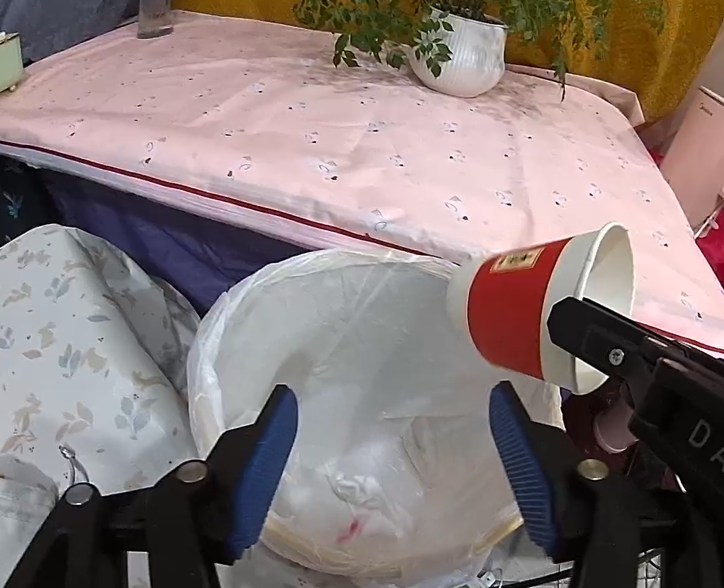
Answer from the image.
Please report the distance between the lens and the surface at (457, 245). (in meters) 0.335 meters.
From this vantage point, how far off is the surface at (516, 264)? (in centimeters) 17.4 centimeters.
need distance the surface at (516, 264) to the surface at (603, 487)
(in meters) 0.122 meters.
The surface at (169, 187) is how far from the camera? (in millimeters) 364 millimeters.
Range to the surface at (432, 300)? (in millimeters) 357 millimeters.
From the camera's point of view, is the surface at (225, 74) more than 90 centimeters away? No.
